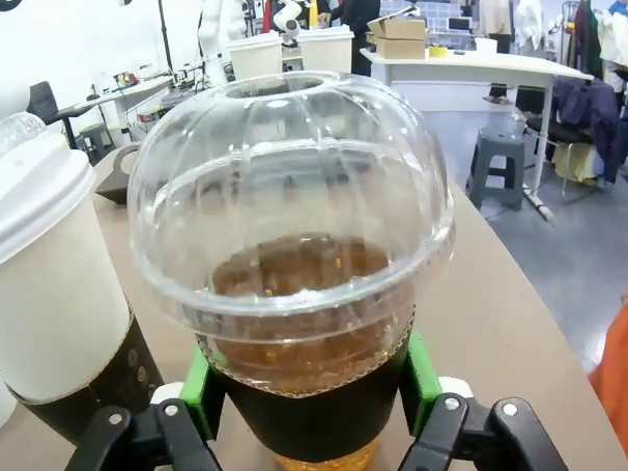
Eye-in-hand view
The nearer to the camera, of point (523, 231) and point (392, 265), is point (392, 265).
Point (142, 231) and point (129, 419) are 2.1 inches apart.
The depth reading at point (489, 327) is 9.4 inches.
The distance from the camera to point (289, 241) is 3.0 inches.
